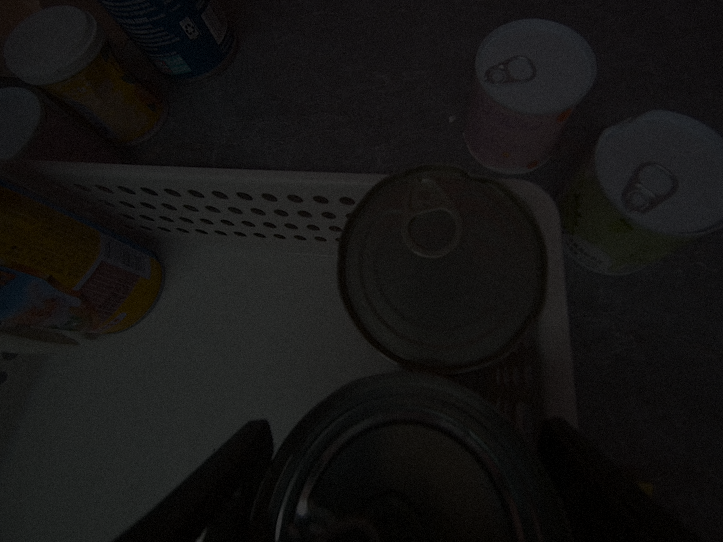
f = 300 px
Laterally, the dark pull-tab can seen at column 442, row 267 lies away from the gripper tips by 1.3 cm right.
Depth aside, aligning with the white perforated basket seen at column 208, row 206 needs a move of 11.8 cm left and 3.5 cm up.
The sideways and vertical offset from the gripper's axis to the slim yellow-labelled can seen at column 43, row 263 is 19.2 cm left and 1.7 cm up.
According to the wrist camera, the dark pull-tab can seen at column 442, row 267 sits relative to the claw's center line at 3.9 cm up.
